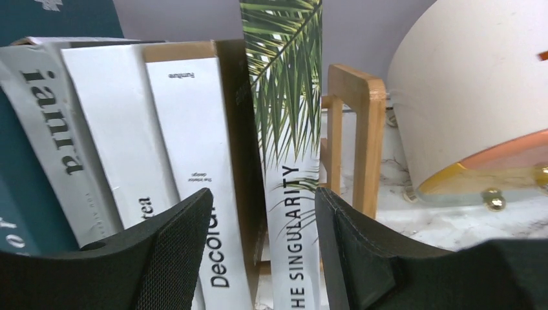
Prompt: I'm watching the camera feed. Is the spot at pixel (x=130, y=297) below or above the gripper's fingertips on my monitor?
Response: below

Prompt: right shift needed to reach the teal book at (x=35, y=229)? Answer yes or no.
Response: no

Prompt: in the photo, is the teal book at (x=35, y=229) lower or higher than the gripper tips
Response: lower

